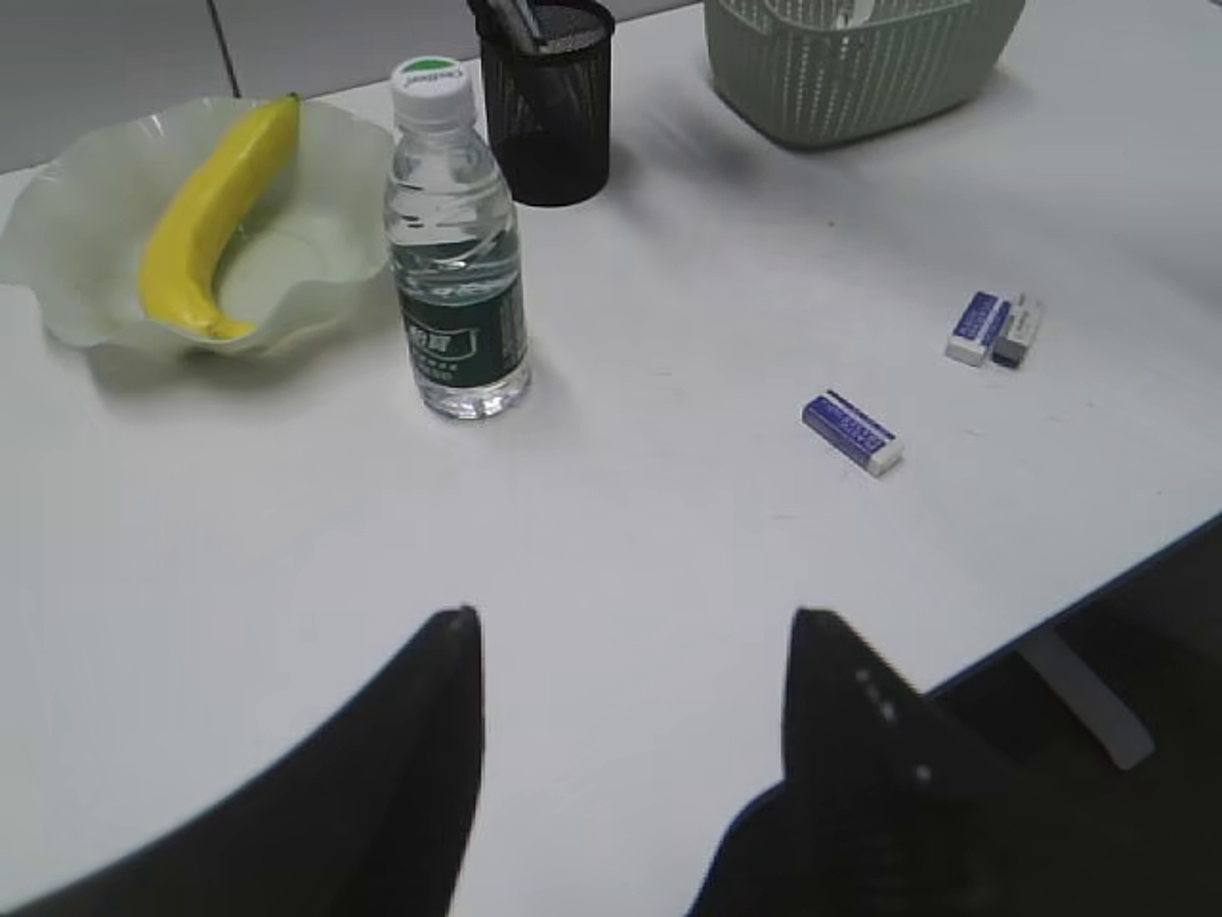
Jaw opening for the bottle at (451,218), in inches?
2.2

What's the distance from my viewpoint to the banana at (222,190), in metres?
0.534

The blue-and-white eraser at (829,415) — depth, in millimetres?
467

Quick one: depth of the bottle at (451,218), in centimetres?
39.3

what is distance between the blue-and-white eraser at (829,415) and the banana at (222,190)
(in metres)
0.358

